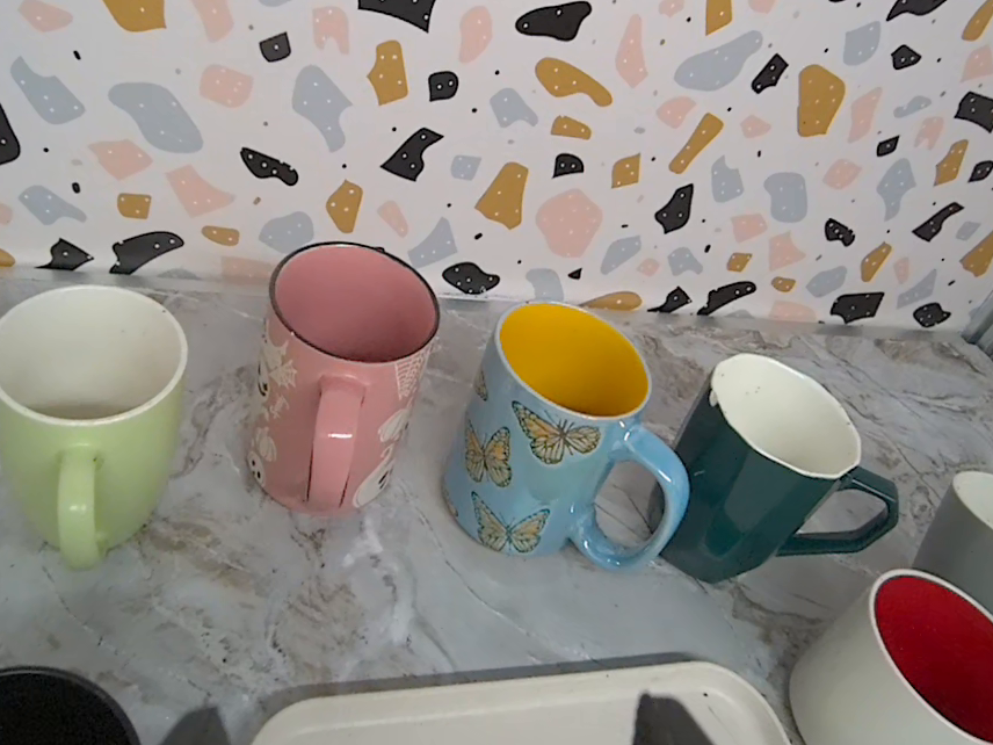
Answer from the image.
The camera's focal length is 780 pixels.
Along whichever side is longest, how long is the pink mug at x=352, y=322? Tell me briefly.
13.9 cm end to end.

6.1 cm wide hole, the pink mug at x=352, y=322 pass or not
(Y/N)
N.

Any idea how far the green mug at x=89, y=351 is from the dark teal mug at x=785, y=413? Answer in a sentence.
That's roughly 38.3 cm.

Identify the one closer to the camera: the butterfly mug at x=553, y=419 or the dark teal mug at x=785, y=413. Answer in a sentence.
I'd say the butterfly mug.

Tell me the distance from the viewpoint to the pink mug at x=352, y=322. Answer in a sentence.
It's roughly 43.2 cm from the lens.

